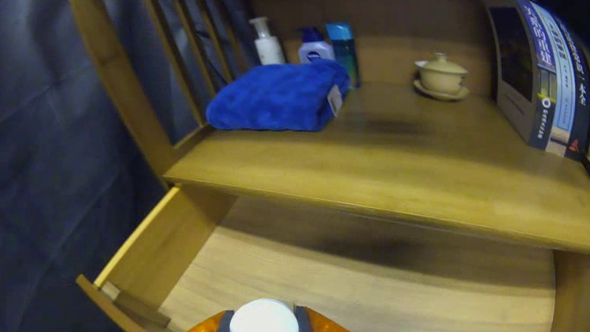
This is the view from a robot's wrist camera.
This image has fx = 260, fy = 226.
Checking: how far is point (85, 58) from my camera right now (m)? 0.556
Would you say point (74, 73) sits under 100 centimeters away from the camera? yes
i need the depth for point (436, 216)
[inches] 8.5
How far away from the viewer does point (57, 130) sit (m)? 0.501
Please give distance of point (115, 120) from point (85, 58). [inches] 11.7
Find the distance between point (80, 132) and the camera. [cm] 58.3
